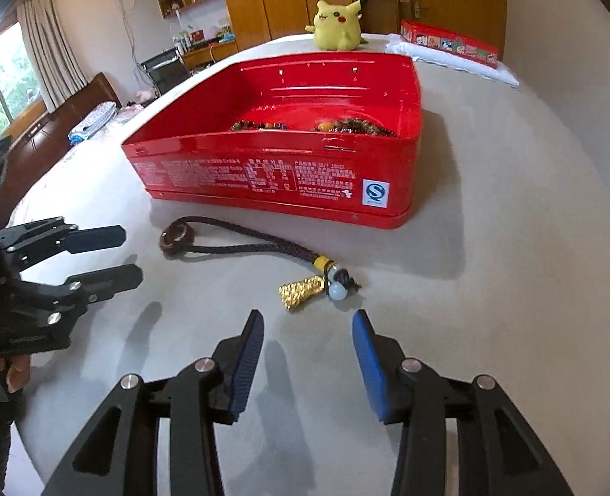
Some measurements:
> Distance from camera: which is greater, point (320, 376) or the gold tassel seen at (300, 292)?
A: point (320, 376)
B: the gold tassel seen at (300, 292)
B: the gold tassel seen at (300, 292)
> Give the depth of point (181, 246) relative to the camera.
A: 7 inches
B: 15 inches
A: 7 inches
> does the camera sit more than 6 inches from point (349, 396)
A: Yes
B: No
B: No
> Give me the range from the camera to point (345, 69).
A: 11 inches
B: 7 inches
A: 11 inches
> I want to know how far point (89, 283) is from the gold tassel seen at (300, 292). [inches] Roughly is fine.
5 inches
